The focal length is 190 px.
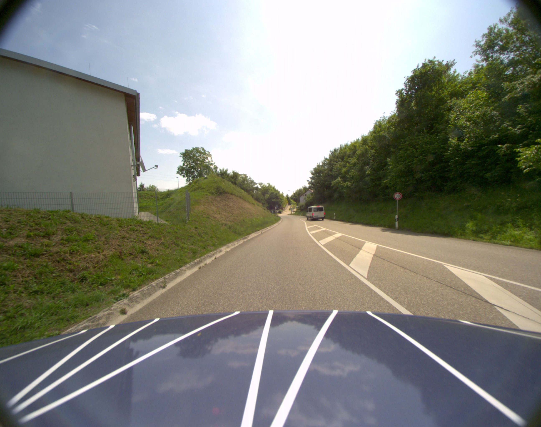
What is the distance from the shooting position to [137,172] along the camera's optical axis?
942cm

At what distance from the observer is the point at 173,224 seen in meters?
9.07

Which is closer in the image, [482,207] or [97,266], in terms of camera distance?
[97,266]

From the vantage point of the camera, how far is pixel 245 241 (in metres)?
11.3

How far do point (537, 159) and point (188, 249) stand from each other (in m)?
14.2

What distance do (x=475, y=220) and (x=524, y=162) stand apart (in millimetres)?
3291

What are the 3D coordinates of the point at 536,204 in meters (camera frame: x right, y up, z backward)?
(11.54, 0.50, -8.27)

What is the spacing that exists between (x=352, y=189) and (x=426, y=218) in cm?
1409

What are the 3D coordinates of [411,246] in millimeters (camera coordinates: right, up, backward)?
(6433, -1435, -8731)

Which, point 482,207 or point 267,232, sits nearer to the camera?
point 482,207

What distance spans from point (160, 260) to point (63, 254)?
1937 millimetres

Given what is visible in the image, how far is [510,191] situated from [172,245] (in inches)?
653

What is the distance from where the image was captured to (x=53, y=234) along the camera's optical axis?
4.33 metres

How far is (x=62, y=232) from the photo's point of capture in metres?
4.57

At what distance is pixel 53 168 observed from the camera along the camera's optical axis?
7.25m

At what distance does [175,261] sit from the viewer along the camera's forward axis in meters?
5.67

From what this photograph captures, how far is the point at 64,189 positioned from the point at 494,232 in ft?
60.4

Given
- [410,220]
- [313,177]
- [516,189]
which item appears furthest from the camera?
[313,177]

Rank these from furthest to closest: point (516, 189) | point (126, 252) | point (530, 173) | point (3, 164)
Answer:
point (516, 189)
point (530, 173)
point (3, 164)
point (126, 252)

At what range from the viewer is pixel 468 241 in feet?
29.8

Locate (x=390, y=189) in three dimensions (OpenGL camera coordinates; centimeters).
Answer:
(1245, 275, -1988)

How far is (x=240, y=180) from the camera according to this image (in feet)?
204

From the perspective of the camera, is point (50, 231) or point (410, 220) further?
point (410, 220)
